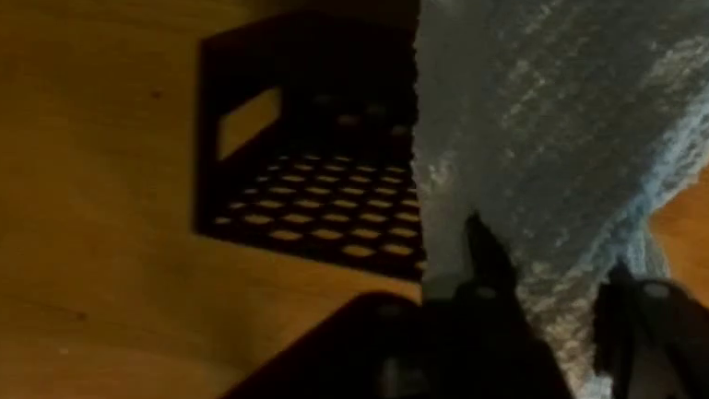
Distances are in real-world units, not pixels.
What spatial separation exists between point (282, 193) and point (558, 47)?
19.0cm

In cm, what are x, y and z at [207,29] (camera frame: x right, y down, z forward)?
(-8.3, -9.7, 38.9)

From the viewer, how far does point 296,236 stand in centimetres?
27.4

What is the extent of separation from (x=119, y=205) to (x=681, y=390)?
40.1 centimetres

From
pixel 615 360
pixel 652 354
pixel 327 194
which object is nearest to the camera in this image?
pixel 652 354

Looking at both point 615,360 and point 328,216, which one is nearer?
point 615,360

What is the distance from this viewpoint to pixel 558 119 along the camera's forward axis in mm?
139

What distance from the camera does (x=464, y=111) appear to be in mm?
154

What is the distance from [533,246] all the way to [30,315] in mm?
440

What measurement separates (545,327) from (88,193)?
37.0 centimetres

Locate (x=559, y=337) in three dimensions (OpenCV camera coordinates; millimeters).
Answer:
(43, 29, 140)

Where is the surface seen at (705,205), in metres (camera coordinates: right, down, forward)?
(0.196, 0.004, 0.364)

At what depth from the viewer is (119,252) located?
0.456 meters

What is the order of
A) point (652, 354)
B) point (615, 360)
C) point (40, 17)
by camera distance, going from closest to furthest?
1. point (652, 354)
2. point (615, 360)
3. point (40, 17)

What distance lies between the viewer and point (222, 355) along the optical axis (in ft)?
1.539

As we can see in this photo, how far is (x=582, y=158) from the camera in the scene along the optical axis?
137mm

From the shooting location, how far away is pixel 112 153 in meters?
0.431

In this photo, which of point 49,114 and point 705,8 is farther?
point 49,114

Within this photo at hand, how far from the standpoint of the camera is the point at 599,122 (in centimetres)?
13.5

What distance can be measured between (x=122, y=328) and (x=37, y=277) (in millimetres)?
66

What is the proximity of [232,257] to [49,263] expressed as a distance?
0.129 meters

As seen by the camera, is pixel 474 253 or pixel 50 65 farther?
pixel 50 65

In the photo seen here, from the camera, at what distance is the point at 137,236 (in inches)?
17.68
